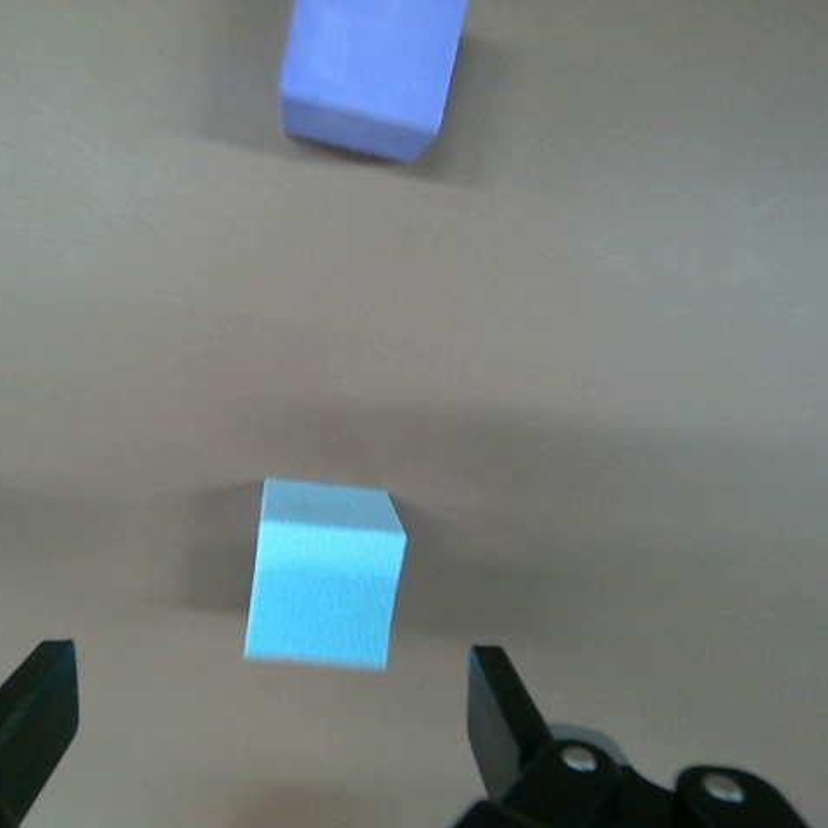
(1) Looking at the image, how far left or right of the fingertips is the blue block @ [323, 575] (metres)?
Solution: right 0.012 metres
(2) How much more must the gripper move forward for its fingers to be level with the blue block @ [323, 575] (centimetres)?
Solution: 10.2 centimetres
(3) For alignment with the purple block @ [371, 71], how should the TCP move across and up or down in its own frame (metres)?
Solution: right 0.029 metres, then up 0.172 metres
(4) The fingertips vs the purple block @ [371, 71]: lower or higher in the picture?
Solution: lower
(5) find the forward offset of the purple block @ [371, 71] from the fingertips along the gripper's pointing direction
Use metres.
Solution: 0.091 metres
